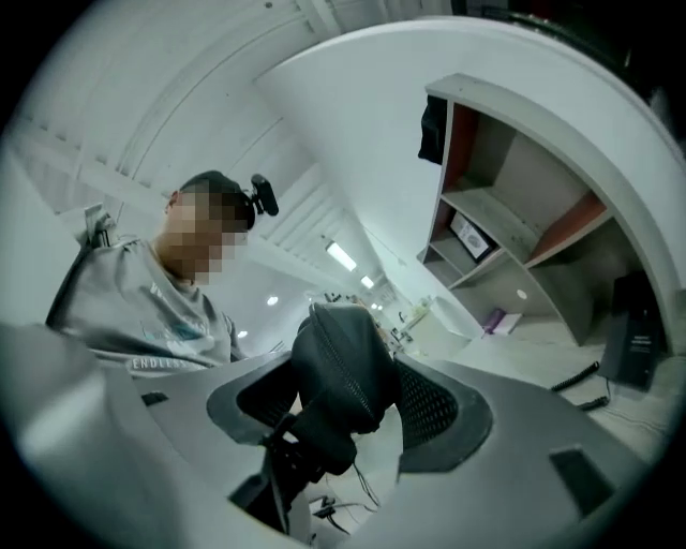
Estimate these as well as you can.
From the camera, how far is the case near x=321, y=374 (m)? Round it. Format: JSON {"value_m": 0.08}
